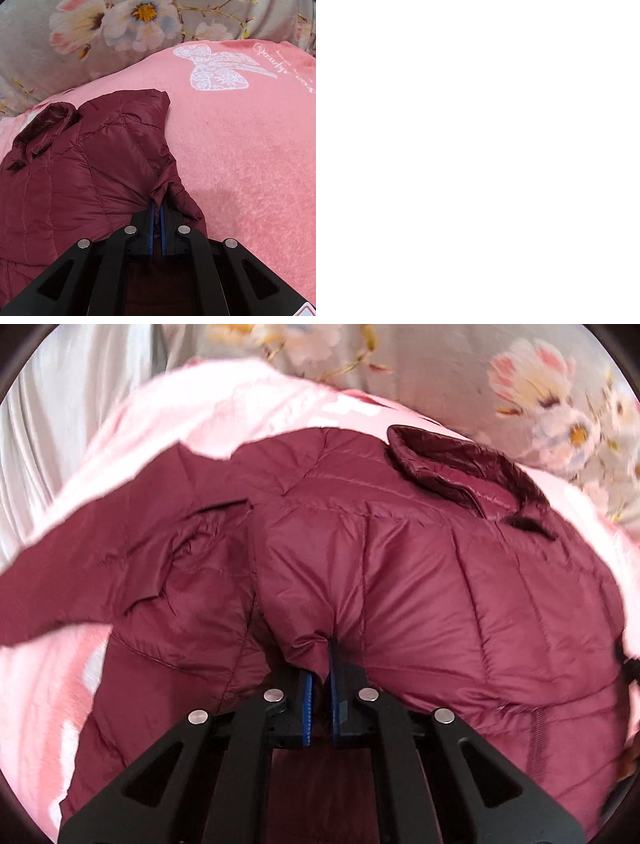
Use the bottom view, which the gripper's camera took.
Estimate the real-world distance between the maroon quilted jacket seen at (420, 580) and the spot at (253, 679). Measure in millimeters. Digits only. 103
Where along the depth axis is the spot at (253, 469), counting from the camera? Measure in millimeters. Digits only. 195
How far would I have to move to get from the spot at (253, 469) to the spot at (416, 552) in a straight line? Measure in millimeters. Digits only. 153
So how far away from us is the maroon quilted jacket seen at (420, 580) in this picture? Measure in millimeters. Digits only. 132
Is the spot at (447, 496) more distant from the camera than 510 millimeters? Write 1 for yes and 0 for no. 0
